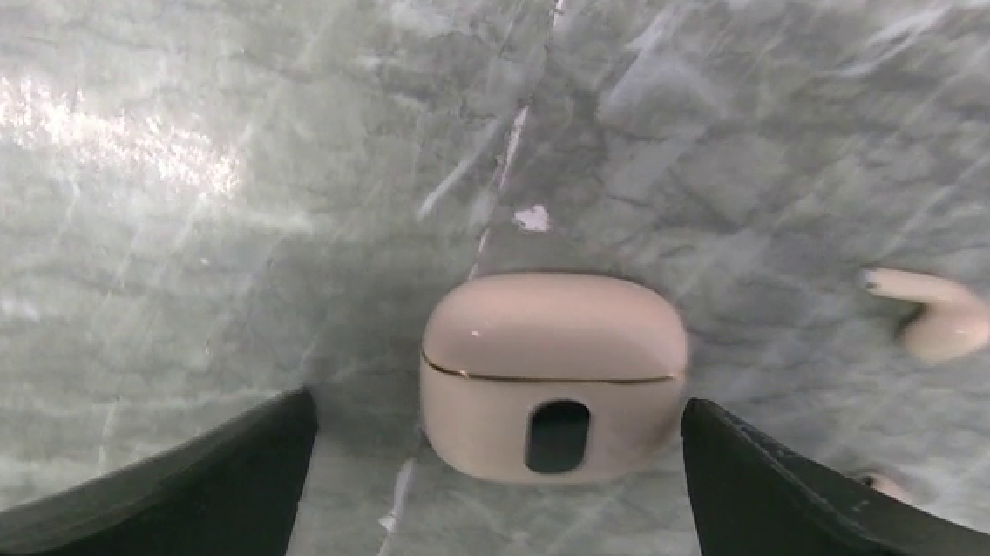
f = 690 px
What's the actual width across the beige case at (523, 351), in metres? 0.052 metres
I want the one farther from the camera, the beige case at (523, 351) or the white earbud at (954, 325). the white earbud
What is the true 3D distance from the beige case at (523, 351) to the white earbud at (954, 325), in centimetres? 9.7 centimetres
